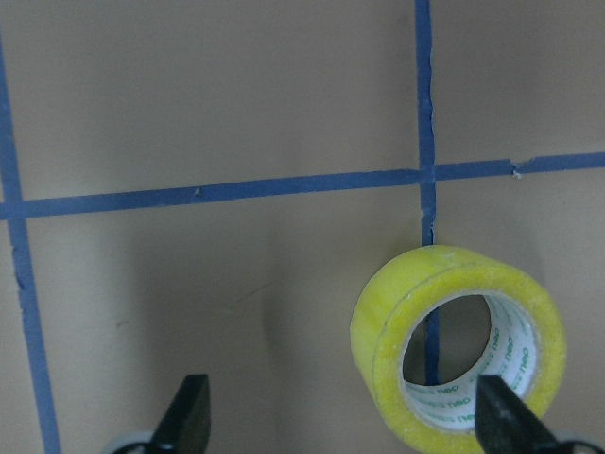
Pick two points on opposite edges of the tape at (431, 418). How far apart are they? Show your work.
Real span: about 10.9 cm
Edge pixels: (370, 391), (549, 295)
Apparent span = sqrt((549 - 370)^2 + (391 - 295)^2) = 203 px
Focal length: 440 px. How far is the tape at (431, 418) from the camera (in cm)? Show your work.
Depth = focal length * real span / apparent span = 440 * 10.9 / 203 = 23.6 cm
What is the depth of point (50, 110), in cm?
24.1
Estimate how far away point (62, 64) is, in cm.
23.9
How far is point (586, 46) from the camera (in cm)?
26.9
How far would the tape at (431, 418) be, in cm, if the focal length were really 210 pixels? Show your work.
Depth = focal length * real span / apparent span = 210 * 10.9 / 203 = 11.3 cm
